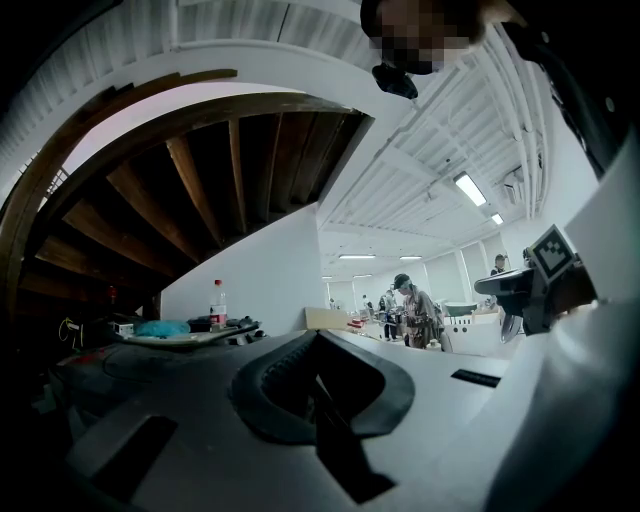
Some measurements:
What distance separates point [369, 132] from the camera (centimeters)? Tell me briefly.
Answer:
Around 94 cm.
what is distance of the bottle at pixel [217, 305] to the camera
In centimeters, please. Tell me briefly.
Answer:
The depth is 51 cm.
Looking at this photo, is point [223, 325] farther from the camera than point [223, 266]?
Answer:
nope
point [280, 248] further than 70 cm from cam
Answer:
yep
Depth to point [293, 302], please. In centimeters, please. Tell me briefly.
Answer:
157 cm.
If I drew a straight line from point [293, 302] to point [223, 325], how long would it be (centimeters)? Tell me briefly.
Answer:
About 115 cm, straight-line.
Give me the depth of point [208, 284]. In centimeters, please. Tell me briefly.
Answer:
127 cm or so.
